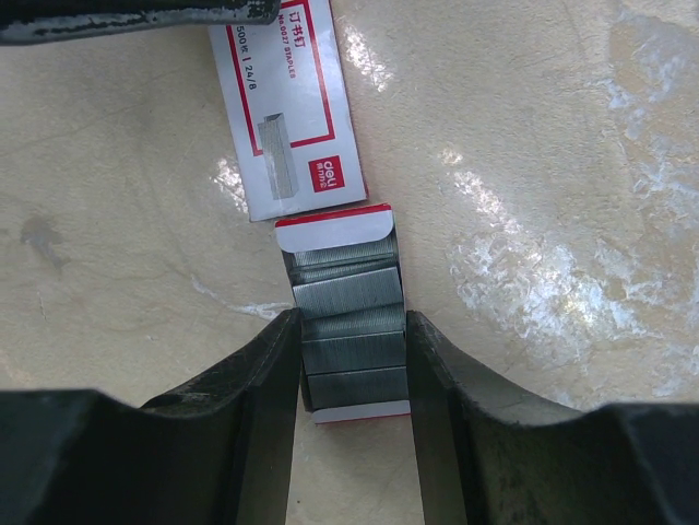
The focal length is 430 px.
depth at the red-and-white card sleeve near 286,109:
134 millimetres
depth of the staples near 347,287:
140 millimetres
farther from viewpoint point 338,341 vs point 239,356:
point 338,341
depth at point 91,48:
147 millimetres
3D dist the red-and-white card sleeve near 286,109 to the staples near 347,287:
59 millimetres
